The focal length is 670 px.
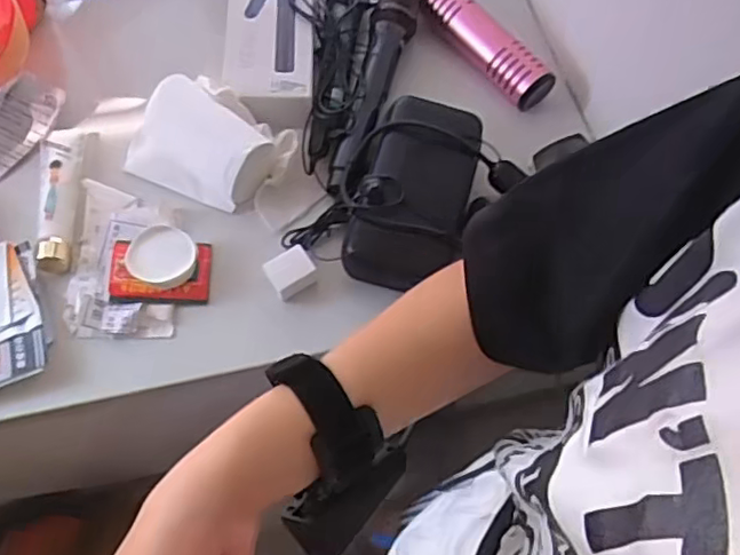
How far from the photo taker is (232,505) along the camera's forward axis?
11.47 inches

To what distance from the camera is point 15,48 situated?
2.093ft

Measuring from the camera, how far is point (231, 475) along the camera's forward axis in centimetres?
29.2

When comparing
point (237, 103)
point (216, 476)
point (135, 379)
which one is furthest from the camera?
point (237, 103)

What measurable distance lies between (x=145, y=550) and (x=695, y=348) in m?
0.22

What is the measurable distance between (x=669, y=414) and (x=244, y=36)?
60.9 centimetres

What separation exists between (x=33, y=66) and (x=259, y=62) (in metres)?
0.34

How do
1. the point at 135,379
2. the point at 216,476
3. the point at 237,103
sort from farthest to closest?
the point at 237,103 > the point at 135,379 > the point at 216,476

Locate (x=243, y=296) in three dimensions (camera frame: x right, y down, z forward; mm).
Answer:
(-123, 19, 629)

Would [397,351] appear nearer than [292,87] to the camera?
Yes

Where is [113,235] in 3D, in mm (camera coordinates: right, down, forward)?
(-257, -42, 642)

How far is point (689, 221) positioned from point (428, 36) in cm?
56.2

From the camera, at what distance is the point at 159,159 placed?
67.5 cm

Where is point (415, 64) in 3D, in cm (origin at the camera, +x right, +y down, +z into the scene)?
(4.8, -23.2, 73.8)

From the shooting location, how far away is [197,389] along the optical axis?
2.011ft

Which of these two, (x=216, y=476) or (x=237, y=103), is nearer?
(x=216, y=476)

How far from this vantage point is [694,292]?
243 millimetres

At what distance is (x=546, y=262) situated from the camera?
0.33 meters

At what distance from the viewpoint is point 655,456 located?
20.0cm

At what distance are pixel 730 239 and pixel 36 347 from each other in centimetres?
55.0

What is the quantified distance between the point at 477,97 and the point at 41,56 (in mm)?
537

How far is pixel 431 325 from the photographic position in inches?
13.22
